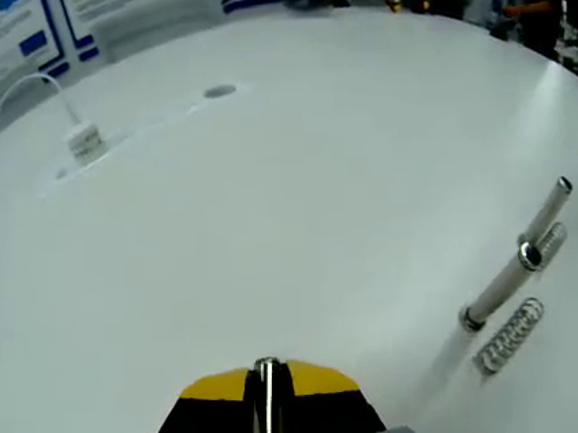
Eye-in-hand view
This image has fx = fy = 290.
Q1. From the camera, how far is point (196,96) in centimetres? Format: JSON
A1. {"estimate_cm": 33.3}

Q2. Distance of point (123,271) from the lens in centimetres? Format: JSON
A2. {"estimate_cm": 15.7}

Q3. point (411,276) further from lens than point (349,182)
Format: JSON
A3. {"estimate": false}

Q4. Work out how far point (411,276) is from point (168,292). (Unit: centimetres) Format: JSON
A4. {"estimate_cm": 13.4}

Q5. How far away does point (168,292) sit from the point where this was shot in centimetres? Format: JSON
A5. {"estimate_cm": 14.7}

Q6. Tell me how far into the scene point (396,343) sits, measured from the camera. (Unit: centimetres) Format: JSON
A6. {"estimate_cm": 12.2}

